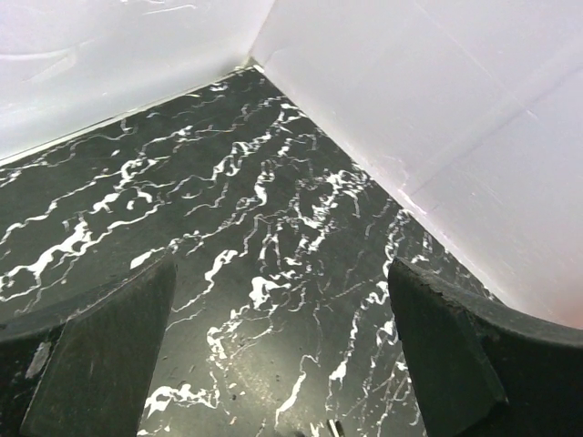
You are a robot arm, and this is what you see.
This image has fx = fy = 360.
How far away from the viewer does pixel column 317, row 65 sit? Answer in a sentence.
The photo places pixel column 317, row 65 at a depth of 61.9 centimeters.
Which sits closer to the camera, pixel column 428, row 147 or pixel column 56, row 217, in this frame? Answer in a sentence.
For pixel column 428, row 147 versus pixel column 56, row 217, closer to the camera is pixel column 56, row 217.
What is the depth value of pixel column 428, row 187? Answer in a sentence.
In this image, the depth of pixel column 428, row 187 is roughly 64.1 centimeters.
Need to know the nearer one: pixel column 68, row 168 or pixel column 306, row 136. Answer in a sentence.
In the depth comparison of pixel column 68, row 168 and pixel column 306, row 136, the closer one is pixel column 68, row 168.
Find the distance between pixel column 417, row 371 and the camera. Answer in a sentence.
From where the picture was taken, pixel column 417, row 371 is about 11.4 centimeters away.
